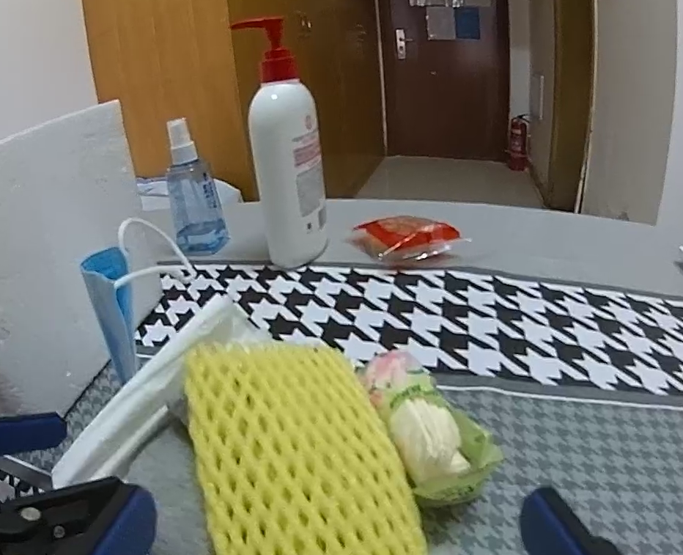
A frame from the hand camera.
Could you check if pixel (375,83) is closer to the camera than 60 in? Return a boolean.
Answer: False
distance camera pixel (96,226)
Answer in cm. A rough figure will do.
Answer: 26 cm
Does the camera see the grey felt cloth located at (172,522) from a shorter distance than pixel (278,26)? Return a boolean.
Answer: True
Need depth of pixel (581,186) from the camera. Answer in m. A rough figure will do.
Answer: 1.83 m
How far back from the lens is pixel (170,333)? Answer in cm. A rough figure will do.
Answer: 29 cm
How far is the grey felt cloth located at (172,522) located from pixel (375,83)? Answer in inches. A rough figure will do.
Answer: 143 in
